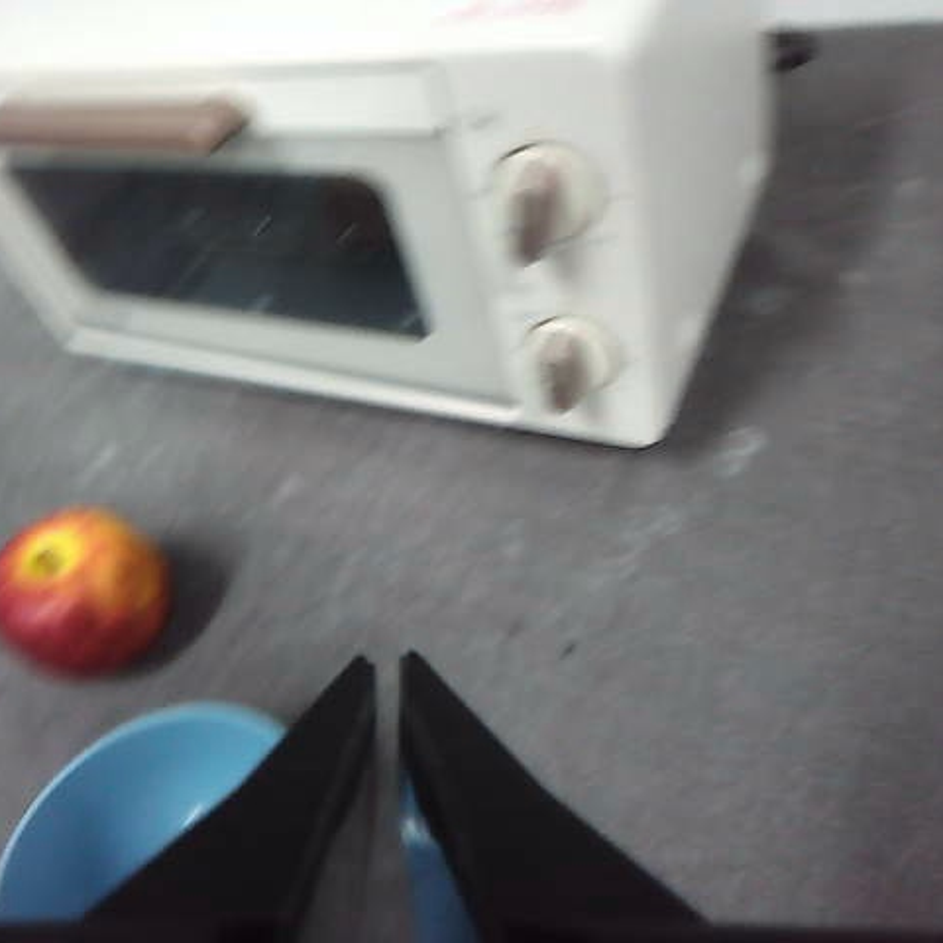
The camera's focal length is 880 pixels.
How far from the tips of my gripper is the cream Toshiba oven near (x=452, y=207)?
Approximately 23.8 cm
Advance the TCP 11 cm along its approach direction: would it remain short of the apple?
Yes
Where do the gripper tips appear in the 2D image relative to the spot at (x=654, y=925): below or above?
Above
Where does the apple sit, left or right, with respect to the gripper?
Left
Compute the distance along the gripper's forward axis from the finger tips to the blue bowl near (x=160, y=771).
Approximately 16.3 cm
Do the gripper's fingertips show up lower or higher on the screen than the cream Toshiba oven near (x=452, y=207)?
Lower
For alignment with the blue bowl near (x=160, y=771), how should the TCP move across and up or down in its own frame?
Left by 8.3 cm, down by 15.2 cm
